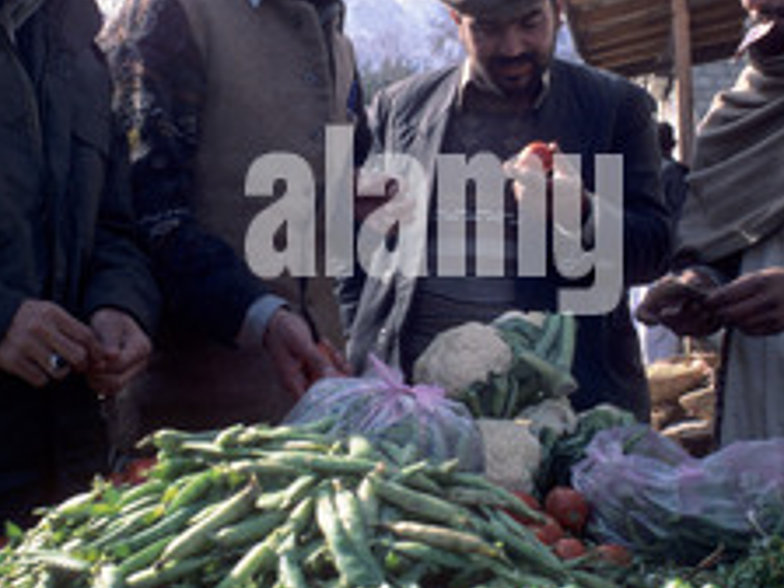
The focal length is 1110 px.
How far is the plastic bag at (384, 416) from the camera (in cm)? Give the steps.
Edge pixels: (288, 414), (484, 465)
Actual size ≈ 41.3 cm
Size in pixels = √((484 − 288)² + (465 − 414)²) = 203 px
Distance from the camera = focal length × actual size / size in pixels = 1110 × 41.3 / 203 = 225.8 cm
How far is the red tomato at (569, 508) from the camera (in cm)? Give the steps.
Edge pixels: (546, 494), (588, 523)
Actual size ≈ 10.2 cm
Size in pixels = √((588 − 546)² + (523 − 494)²) = 51 px
Distance from the camera = focal length × actual size / size in pixels = 1110 × 10.2 / 51 = 222.0 cm
